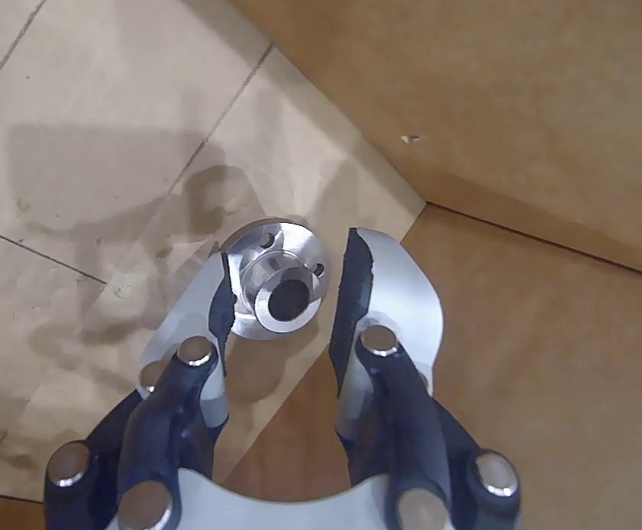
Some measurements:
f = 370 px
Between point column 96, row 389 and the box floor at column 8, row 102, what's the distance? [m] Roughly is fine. Around 0.12m.
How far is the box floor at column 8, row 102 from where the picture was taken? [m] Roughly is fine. Around 0.10m.
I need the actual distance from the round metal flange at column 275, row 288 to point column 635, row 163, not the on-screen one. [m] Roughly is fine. Around 0.11m.
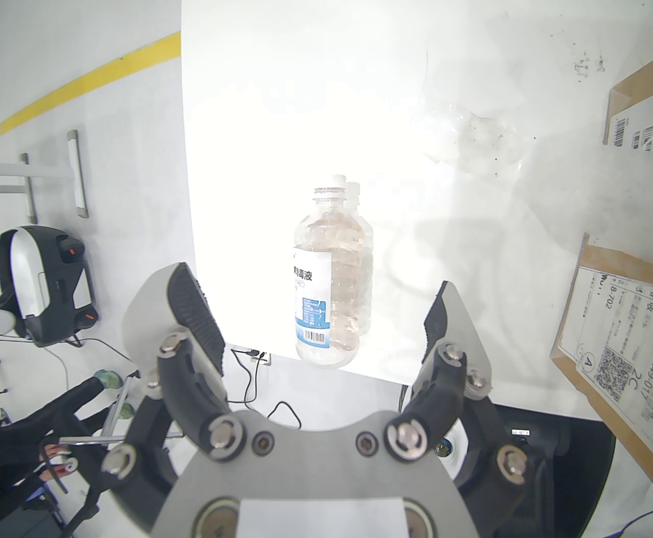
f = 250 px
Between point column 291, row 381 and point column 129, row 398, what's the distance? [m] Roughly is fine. Around 1.23m.
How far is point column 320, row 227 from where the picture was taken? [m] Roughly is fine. Around 0.22m.
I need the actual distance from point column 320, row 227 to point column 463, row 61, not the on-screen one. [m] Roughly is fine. Around 0.18m.
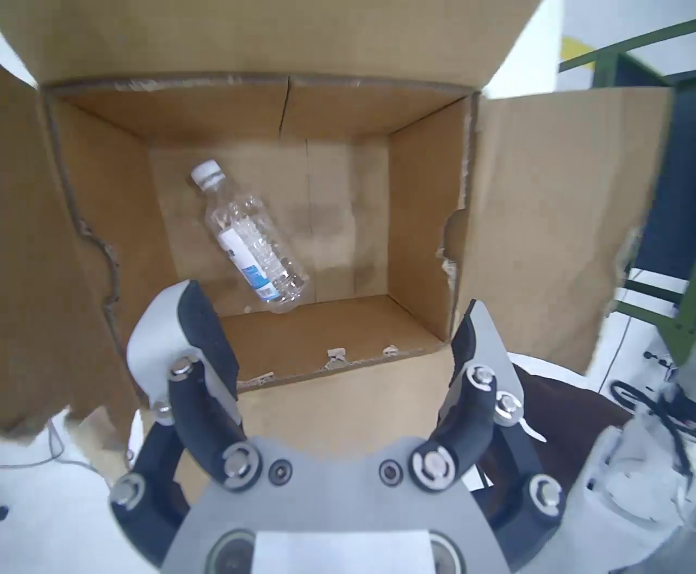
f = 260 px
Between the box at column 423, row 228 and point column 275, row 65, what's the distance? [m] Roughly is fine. Around 0.21m.
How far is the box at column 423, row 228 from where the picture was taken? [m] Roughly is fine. Around 0.29m.
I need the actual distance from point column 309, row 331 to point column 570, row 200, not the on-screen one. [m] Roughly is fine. Around 0.27m.
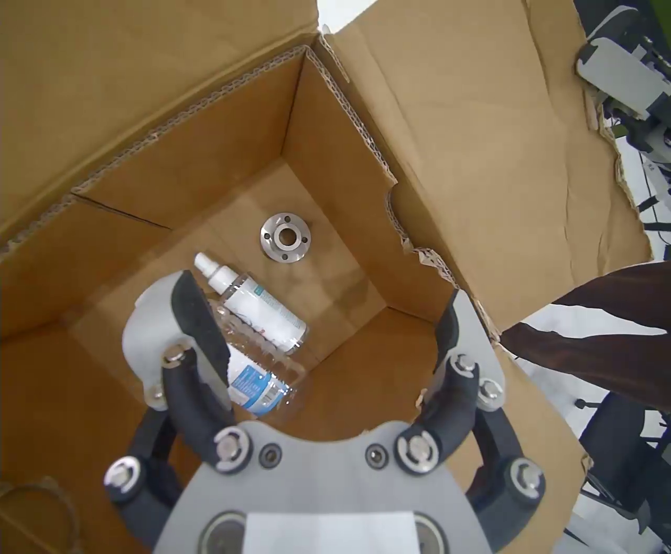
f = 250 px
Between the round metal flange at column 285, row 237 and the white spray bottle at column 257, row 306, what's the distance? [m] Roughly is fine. Around 0.08m.
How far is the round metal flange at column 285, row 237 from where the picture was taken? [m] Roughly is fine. Around 0.28m.
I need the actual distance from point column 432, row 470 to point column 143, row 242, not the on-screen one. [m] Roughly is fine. Around 0.26m.
